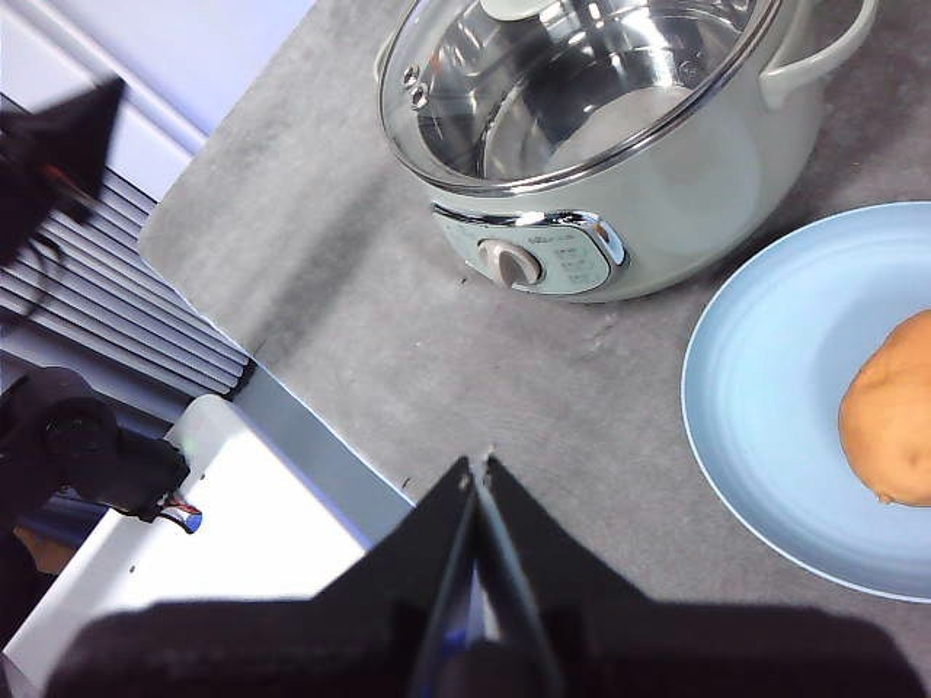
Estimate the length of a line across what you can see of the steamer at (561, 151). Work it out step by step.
Real size: about 23.8 cm
Opposite edges: (392, 151), (812, 151)
Apparent size = 812 - 392 = 420 px
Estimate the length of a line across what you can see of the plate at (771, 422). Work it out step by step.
Real size: about 18.3 cm
Opposite edges: (805, 226), (805, 569)
Apparent size = 569 - 226 = 343 px
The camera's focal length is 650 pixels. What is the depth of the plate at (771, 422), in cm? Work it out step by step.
Distance from the camera = focal length * real size / apparent size = 650 * 18.3 / 343 = 34.7 cm
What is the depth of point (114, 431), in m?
0.479
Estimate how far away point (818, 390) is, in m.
0.344
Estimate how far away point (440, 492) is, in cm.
11.1
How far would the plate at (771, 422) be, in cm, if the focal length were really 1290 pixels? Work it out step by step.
Distance from the camera = focal length * real size / apparent size = 1290 * 18.3 / 343 = 68.8 cm
